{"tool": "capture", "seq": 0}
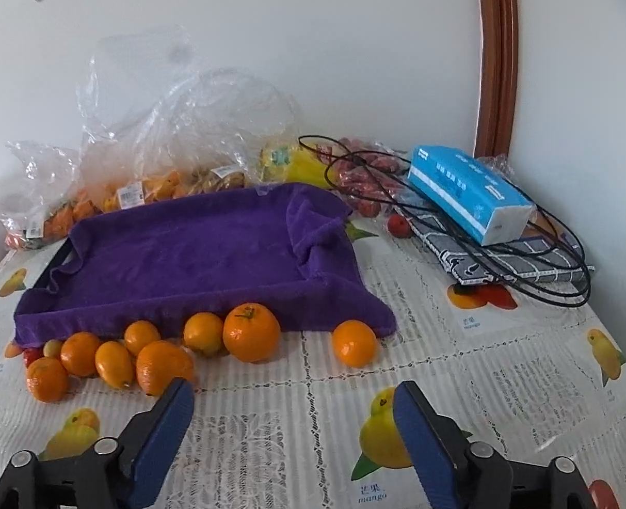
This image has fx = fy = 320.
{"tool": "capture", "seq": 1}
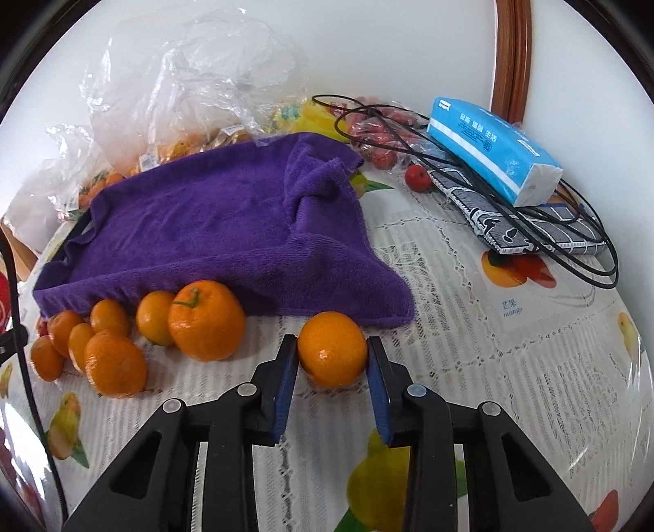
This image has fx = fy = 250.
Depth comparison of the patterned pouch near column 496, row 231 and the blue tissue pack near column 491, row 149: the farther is the blue tissue pack.
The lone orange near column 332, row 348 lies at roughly 10 centimeters from the camera.
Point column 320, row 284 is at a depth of 13 centimeters.
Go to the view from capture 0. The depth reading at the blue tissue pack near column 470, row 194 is 32 centimeters.
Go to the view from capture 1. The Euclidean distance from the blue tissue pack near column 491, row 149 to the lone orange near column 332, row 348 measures 24 centimeters.
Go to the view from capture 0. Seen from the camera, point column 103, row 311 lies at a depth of 23 centimeters.
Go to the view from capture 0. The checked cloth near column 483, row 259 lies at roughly 30 centimeters from the camera.
